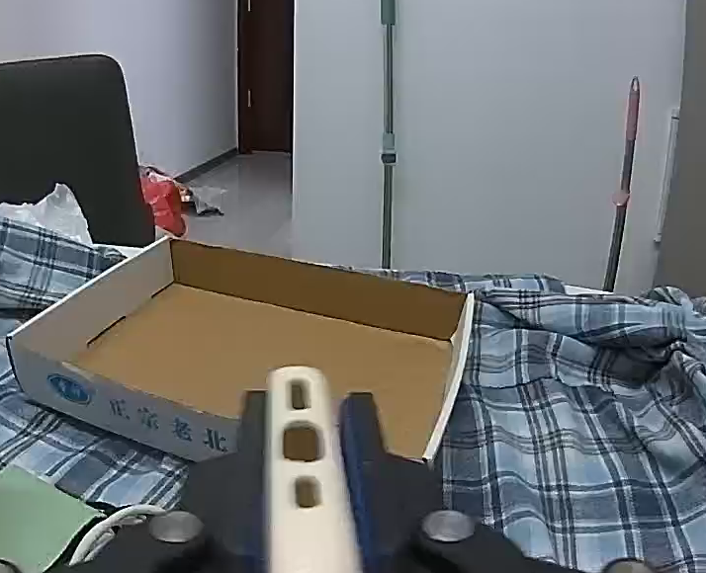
Question: For pixel (652, 90) and pixel (36, 230), which is farther from the camera?
A) pixel (652, 90)
B) pixel (36, 230)
Answer: A) pixel (652, 90)

Question: For pixel (20, 4) and pixel (442, 59), which is farther from the camera?
A) pixel (20, 4)
B) pixel (442, 59)
Answer: A) pixel (20, 4)

Question: Determine whether pixel (367, 0) is positioned at a distance of less than 3.2 m from the camera.
A) No
B) Yes
Answer: B) Yes

Question: the depth at pixel (598, 159)?
A) 1.35 m
B) 2.20 m
C) 5.79 m
D) 3.57 m
Answer: A) 1.35 m

Question: Check whether the distance from the camera to pixel (323, 187) exceeds 4 m.
A) Yes
B) No
Answer: B) No

